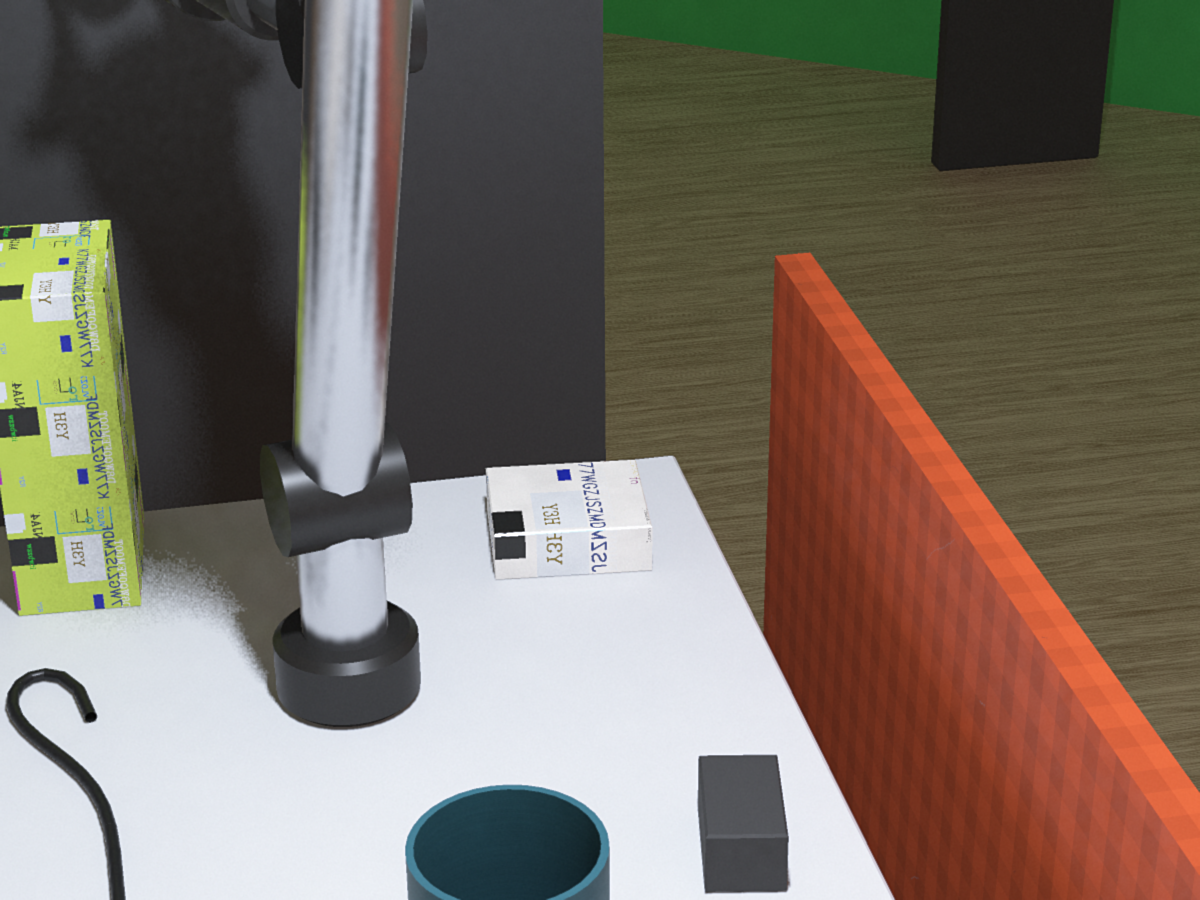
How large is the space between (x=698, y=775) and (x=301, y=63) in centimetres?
36.1

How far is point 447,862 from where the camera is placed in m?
0.873

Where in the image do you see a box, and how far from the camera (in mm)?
(67, 422), 1121 mm

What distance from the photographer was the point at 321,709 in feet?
3.521

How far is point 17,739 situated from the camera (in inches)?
42.30

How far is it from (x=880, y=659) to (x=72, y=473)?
1.332ft

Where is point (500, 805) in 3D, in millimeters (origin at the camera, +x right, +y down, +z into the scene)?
(-37, 133, 873)

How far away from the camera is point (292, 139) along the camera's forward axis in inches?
56.41

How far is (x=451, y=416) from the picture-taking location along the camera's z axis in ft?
5.066

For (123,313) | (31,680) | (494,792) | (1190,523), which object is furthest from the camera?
(1190,523)

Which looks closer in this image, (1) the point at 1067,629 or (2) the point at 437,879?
(2) the point at 437,879

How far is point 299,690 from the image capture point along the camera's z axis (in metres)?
1.074

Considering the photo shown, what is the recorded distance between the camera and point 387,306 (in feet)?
3.171

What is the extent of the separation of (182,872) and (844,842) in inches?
11.09

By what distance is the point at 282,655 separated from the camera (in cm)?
107.6

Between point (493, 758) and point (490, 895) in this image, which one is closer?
point (490, 895)

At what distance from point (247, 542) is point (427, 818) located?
404 mm

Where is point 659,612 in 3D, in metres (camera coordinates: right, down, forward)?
(0.030, 0.081, 1.167)
